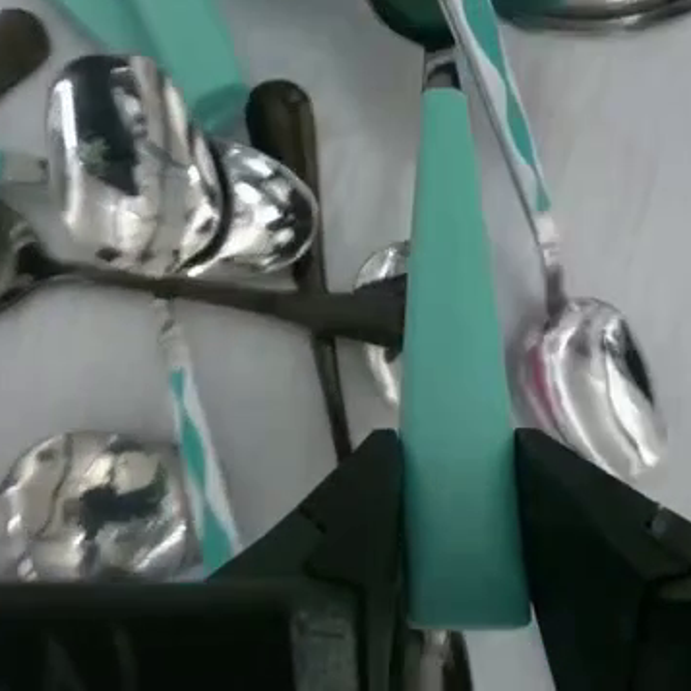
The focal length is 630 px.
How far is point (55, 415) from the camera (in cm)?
17.2
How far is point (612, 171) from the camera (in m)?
0.201
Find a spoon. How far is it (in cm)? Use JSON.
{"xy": [86, 513], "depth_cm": 16.1}
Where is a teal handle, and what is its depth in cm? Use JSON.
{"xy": [463, 544], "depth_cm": 9.0}
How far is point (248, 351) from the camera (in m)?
0.181
